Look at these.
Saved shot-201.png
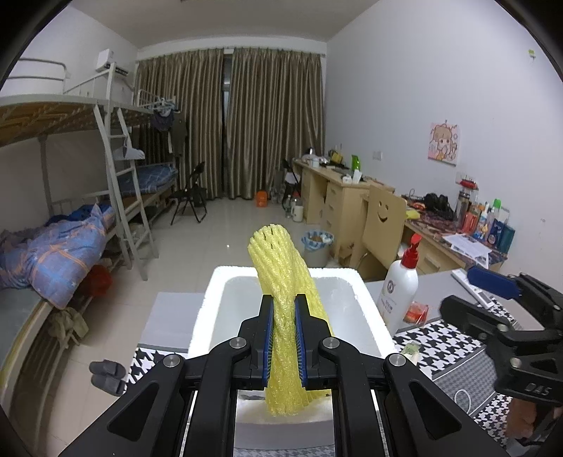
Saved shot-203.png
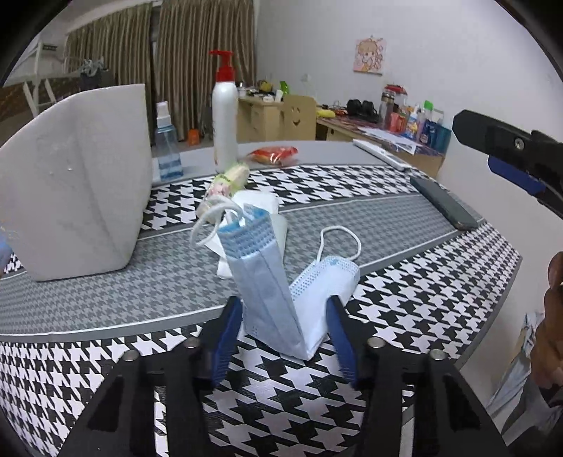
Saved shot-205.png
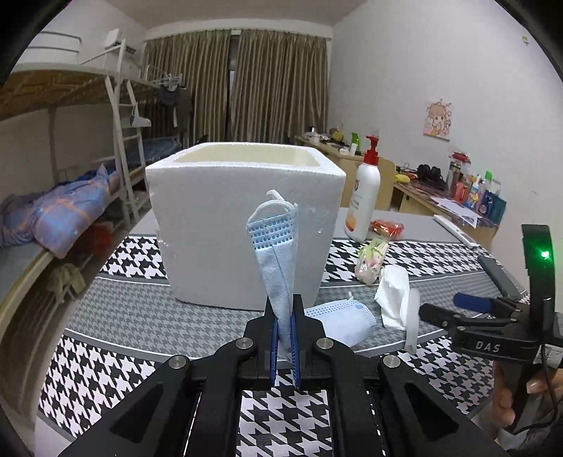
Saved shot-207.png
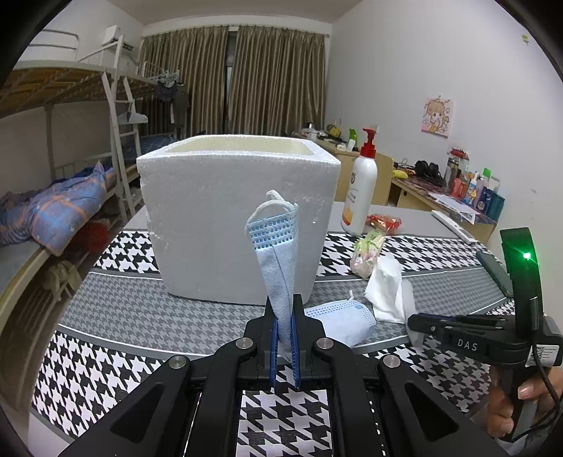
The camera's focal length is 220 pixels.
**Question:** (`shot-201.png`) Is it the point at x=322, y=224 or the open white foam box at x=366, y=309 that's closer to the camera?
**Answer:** the open white foam box at x=366, y=309

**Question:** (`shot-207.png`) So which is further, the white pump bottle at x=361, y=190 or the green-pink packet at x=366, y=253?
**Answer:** the white pump bottle

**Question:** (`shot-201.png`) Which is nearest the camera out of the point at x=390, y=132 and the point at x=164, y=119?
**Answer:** the point at x=390, y=132

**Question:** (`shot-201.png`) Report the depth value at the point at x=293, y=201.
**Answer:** 9.5 ft

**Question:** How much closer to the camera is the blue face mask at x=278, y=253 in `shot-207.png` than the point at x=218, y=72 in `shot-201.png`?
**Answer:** 8.3 ft

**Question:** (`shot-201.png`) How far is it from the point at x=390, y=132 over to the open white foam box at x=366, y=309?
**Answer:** 7.1 ft

